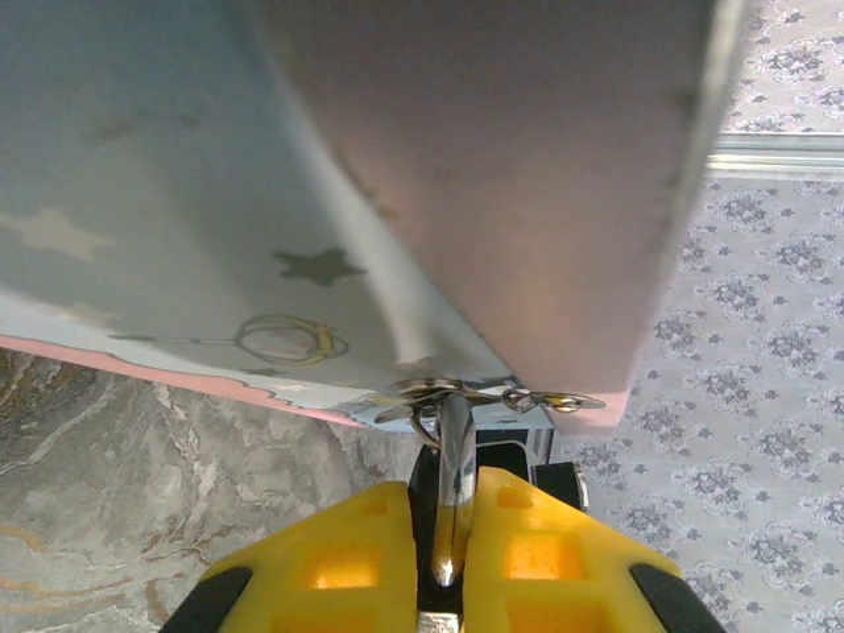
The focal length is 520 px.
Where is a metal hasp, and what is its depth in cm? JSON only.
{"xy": [452, 528], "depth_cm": 7.4}
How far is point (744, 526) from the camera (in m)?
0.570
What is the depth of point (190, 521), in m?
0.136
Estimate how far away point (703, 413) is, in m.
0.613
